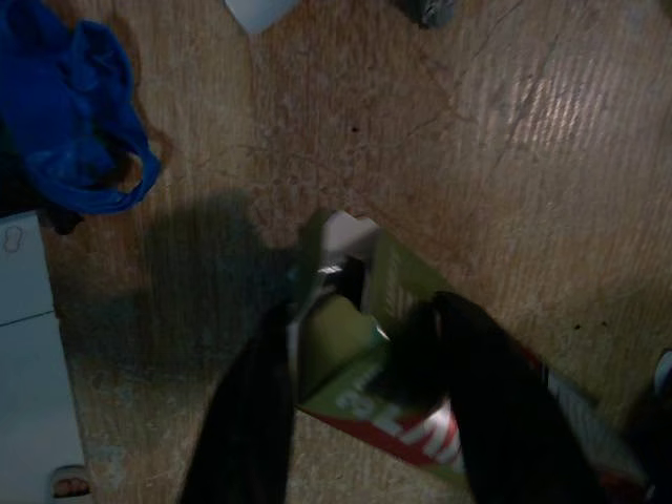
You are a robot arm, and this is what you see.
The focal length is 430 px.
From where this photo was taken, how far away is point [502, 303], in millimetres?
Roughly 131 millimetres
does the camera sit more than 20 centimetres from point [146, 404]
No
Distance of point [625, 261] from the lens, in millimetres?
Roughly 130 millimetres
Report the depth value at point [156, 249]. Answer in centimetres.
Roughly 11.4 centimetres
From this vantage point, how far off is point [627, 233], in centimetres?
Roughly 12.7 centimetres
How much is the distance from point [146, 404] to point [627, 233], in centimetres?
Roughly 15.6 centimetres
